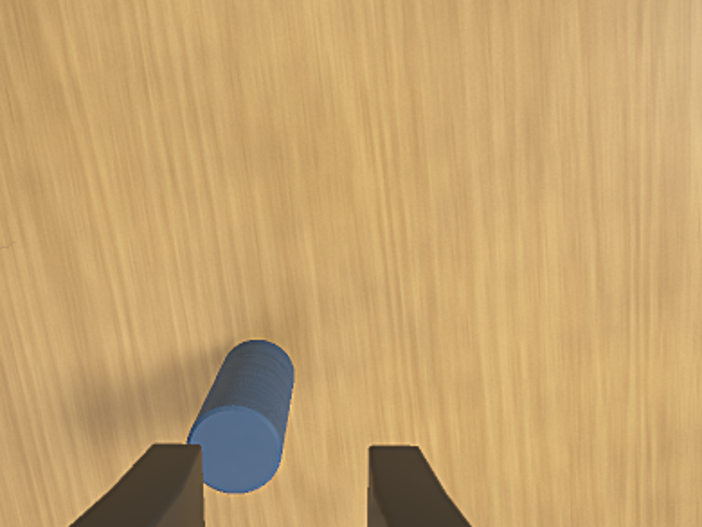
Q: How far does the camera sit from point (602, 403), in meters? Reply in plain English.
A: The estimated depth of point (602, 403) from the camera is 0.302 meters.
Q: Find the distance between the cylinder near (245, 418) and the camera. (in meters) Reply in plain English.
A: The cylinder near (245, 418) has a depth from the camera of 0.220 meters.
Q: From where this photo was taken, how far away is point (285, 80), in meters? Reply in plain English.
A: In this image, the depth of point (285, 80) is roughly 0.278 meters.
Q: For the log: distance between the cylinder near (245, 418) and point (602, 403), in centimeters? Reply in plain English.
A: From the cylinder near (245, 418) to point (602, 403) it is 15.6 centimeters.
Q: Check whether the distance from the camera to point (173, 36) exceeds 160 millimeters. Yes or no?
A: Yes.
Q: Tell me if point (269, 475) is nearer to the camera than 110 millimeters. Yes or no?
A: No.
